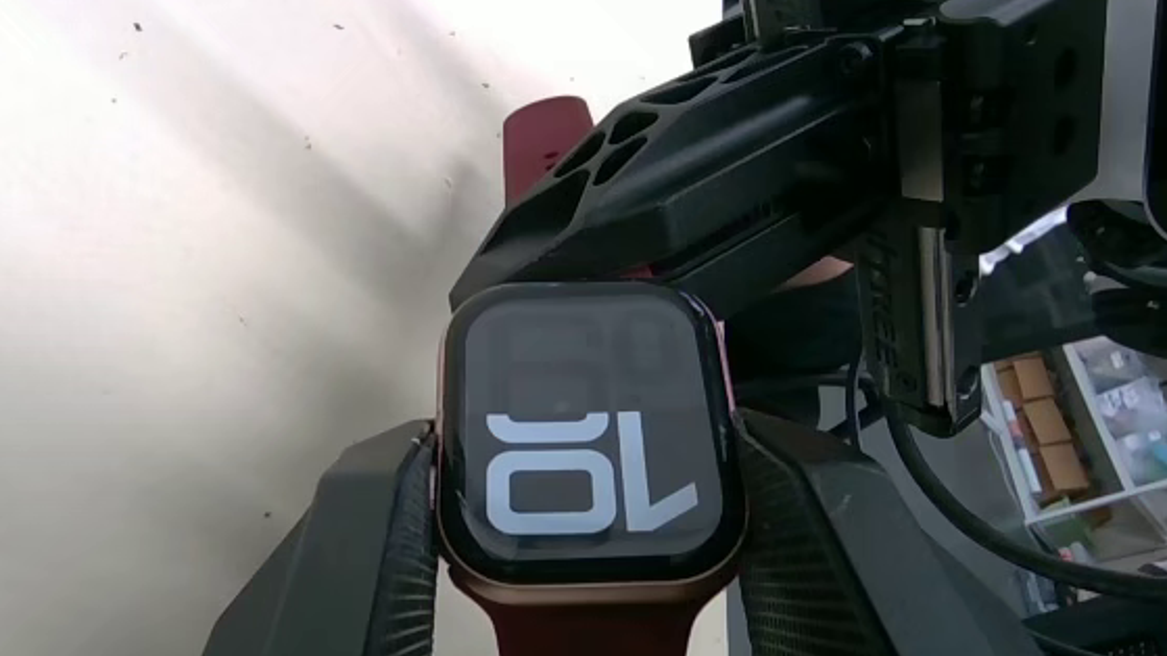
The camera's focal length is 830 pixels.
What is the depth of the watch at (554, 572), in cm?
8.8
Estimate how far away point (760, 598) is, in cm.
8.6
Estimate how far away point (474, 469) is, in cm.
9.1
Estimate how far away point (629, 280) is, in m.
0.105
